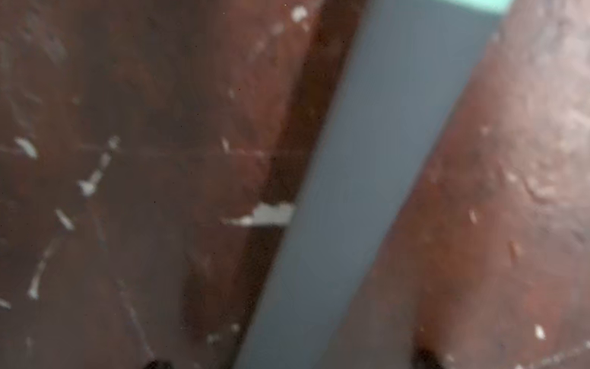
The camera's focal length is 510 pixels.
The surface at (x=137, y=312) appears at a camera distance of 4.2 in.
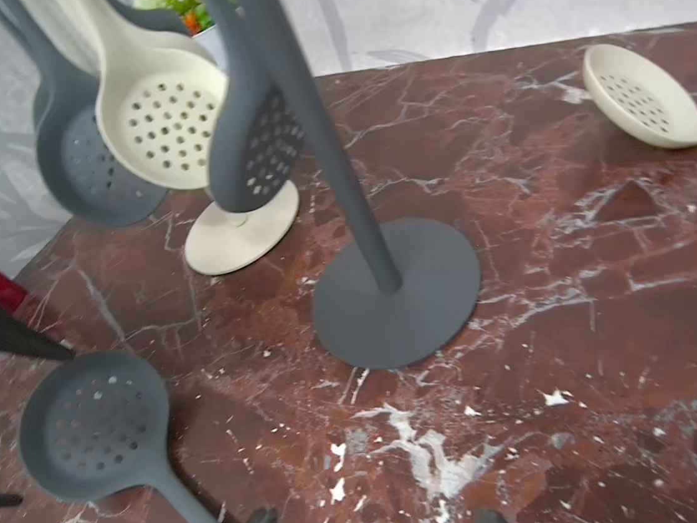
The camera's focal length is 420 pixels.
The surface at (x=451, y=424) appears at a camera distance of 10.0 in.
